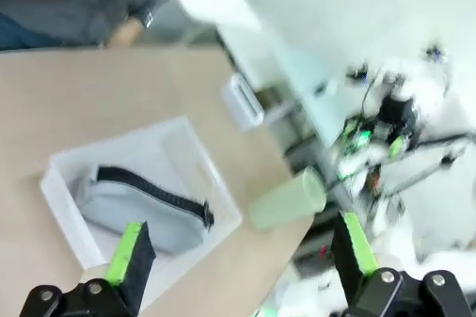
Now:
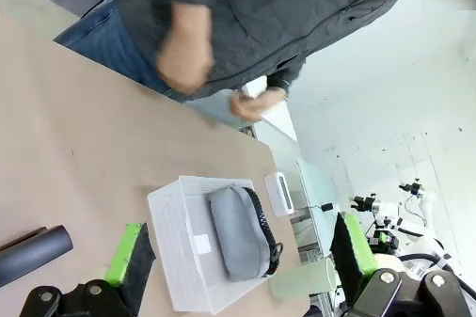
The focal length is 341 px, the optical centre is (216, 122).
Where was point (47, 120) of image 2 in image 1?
out of view
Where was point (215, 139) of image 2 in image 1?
[134, 73]
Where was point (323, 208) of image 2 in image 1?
[316, 92]
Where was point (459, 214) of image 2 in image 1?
[463, 67]
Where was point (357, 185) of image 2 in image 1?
[350, 58]
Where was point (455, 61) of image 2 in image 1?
out of view
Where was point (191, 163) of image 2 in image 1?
[99, 117]
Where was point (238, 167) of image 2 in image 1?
[175, 94]
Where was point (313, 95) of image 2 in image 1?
out of view
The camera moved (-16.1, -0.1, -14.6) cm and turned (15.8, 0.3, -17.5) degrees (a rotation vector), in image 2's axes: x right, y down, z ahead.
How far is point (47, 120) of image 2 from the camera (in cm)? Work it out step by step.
Same point in image 1: out of view, so can't triangulate
Estimated depth ≈ 40.8 cm
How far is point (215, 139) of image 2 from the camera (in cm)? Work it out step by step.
Same point in image 1: (134, 73)
Lens distortion: small
Corrected for the turn = (134, 73) rotated by (-15.8, -0.3, 17.5) degrees = (137, 144)
Disparity in x = 137 − 215 = -78 px
Pixels from centre = 137 − 216 = -79 px
Depth = (focal length × move right − pixels from centre × move ahead) / disparity = (341 × (-16.1) − (-79) × (-14.6)) / (-78) = (-5490.1 − 1153.4) / (-78) = -6643.5 / (-78) = 85.2 cm
